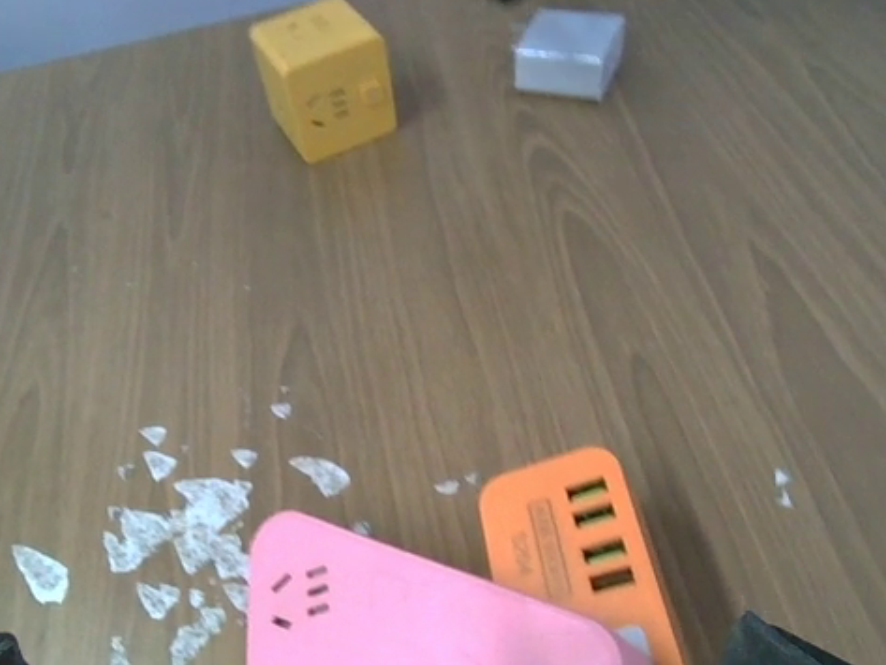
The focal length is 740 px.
Rotate this picture by 180°. Which side is the yellow cube socket on relative to the orange power strip, right or left?
=> right
First claim: the orange power strip is nearer the camera than the yellow cube socket. Second claim: the yellow cube socket is nearer the camera than the orange power strip. Which is true, the second claim or the first claim?
=> the first claim
Suppose the yellow cube socket and the orange power strip traded spots. Would the yellow cube socket then be nearer the camera than the orange power strip?
=> yes
Which edge should a side-to-side scan start from, left or right, if the yellow cube socket is meant to come after the orange power strip?
=> right
